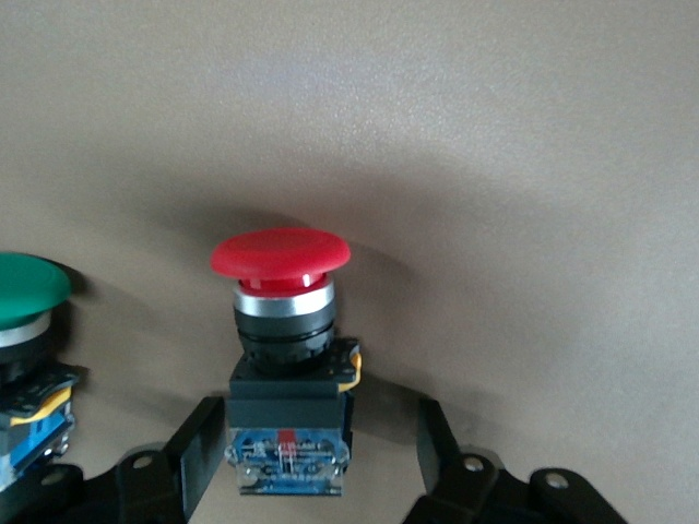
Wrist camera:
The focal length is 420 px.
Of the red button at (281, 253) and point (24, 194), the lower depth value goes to the red button at (281, 253).
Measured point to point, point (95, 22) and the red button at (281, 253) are 92 mm apart.
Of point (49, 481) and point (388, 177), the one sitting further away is point (388, 177).
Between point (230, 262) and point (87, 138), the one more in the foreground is point (230, 262).
